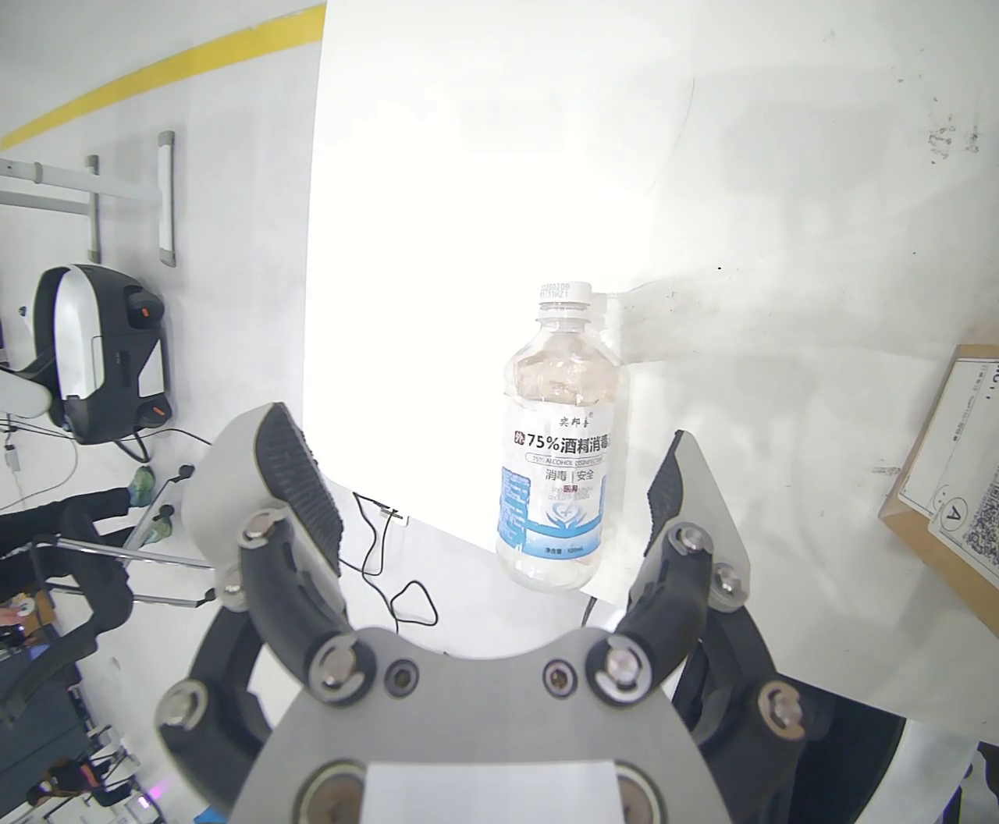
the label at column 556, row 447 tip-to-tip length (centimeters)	8.9
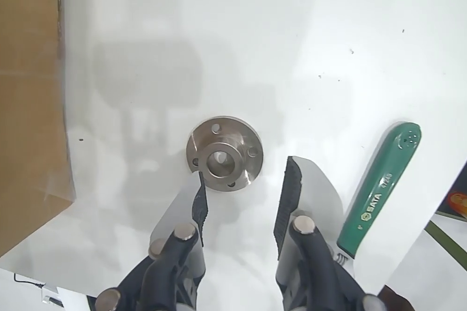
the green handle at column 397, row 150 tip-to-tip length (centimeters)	10.9
